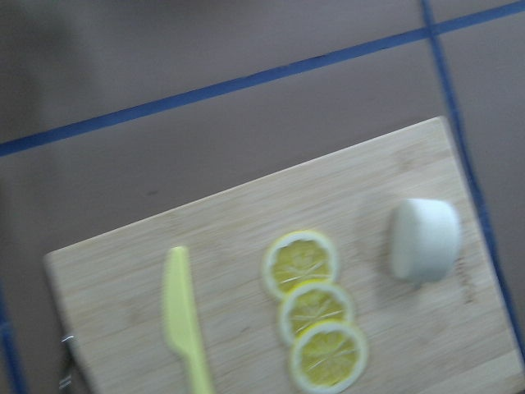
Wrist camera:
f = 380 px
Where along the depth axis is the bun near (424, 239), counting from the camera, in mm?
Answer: 272 mm from the camera.
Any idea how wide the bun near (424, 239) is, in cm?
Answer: About 5.4 cm.
